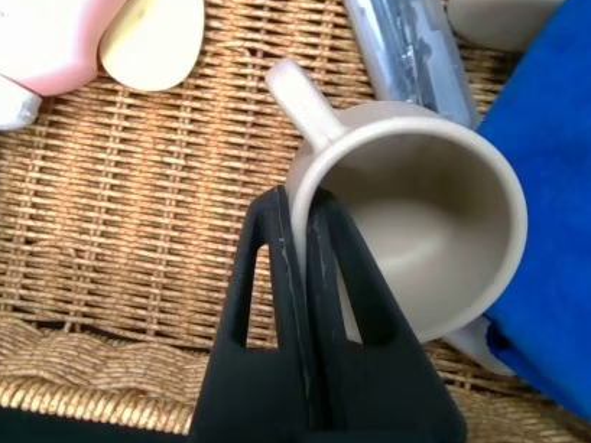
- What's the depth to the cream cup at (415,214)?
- 149 millimeters or so.
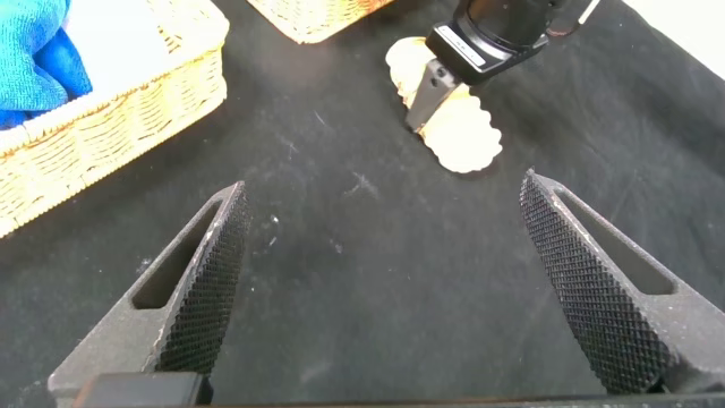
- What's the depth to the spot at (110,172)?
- 249 millimeters or so.
